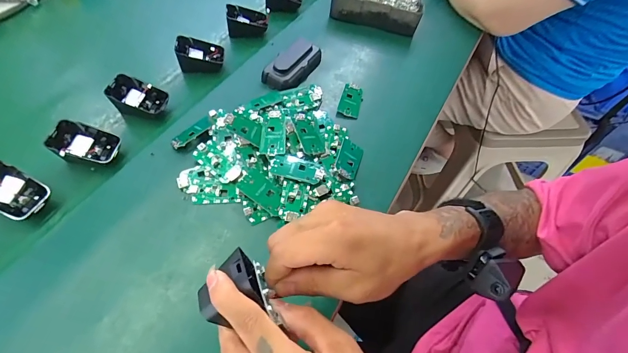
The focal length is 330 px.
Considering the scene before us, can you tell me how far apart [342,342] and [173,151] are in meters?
0.311

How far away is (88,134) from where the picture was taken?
0.405 meters

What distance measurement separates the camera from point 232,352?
0.678ft

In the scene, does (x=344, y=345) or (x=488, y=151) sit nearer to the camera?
(x=344, y=345)

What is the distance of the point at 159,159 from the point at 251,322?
0.929ft

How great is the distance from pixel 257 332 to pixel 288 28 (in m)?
0.523

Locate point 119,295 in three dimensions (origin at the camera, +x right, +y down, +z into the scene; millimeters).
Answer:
(-190, 117, 324)

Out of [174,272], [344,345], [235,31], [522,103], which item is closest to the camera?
[344,345]

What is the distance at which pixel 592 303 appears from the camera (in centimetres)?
29.6

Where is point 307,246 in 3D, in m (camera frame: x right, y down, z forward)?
(-0.004, 0.046, 0.218)

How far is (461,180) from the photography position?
948mm

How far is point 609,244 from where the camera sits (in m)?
0.279

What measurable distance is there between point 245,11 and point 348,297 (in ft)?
1.662

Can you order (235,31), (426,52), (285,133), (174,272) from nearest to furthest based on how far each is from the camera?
(174,272) < (285,133) < (235,31) < (426,52)

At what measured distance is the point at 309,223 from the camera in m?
0.236

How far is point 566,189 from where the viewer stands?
329mm

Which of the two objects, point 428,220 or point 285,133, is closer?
point 428,220

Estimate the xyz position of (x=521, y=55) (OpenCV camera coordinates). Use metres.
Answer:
(0.427, -0.249, 0.682)

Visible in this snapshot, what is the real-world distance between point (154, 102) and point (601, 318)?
54.1cm

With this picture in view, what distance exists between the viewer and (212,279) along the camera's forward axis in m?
0.211

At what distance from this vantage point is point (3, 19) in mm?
551

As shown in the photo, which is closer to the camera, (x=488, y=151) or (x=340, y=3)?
(x=340, y=3)

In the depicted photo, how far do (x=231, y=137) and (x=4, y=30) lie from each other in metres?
0.480
